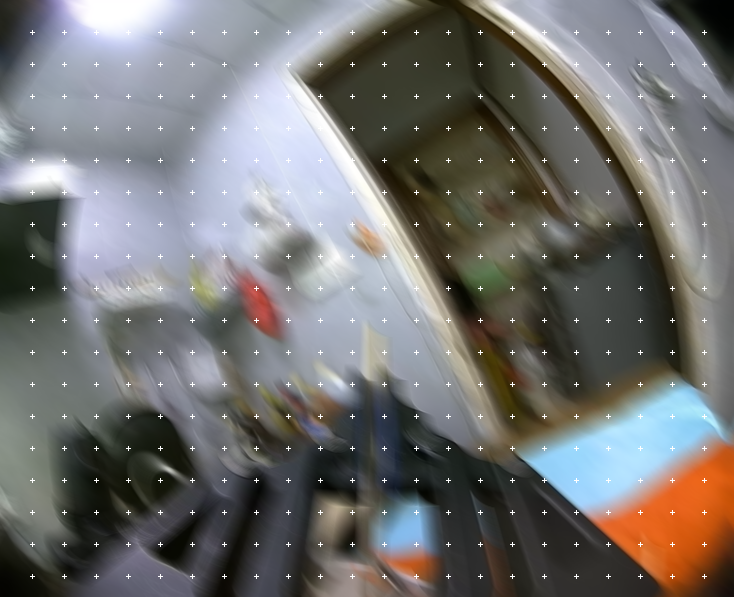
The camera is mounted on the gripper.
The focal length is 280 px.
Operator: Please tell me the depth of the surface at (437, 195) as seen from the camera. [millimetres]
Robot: 1844
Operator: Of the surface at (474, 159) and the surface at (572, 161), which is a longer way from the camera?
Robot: surface at (474, 159)
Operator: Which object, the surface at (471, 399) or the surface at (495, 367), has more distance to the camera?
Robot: surface at (495, 367)
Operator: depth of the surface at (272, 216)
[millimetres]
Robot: 747
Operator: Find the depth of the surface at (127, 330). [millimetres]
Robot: 673
